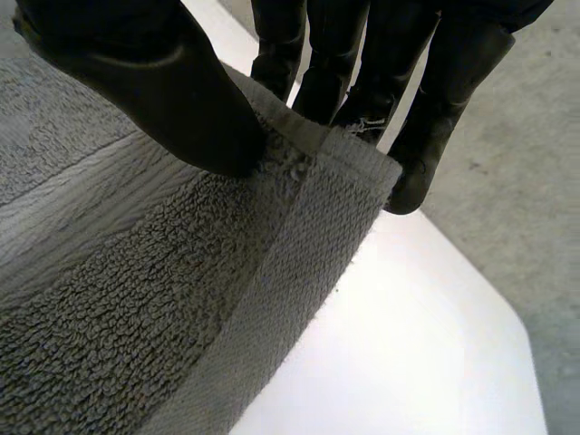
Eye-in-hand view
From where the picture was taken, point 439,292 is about 17 in away.
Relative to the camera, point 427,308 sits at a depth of 15 in.
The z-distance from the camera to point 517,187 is 20 in.
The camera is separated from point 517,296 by 22 in.
